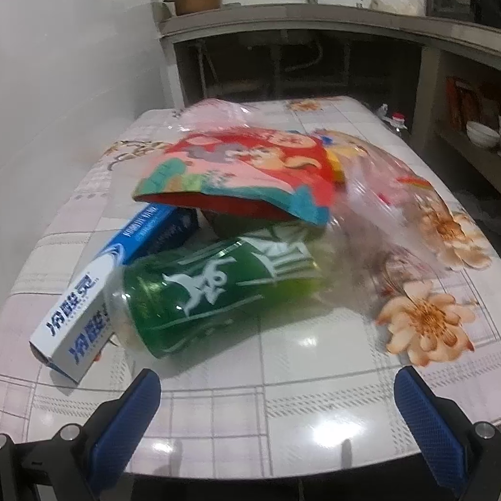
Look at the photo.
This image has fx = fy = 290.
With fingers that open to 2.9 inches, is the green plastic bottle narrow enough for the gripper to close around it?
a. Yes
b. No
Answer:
a. Yes
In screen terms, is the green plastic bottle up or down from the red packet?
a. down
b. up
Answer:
a. down
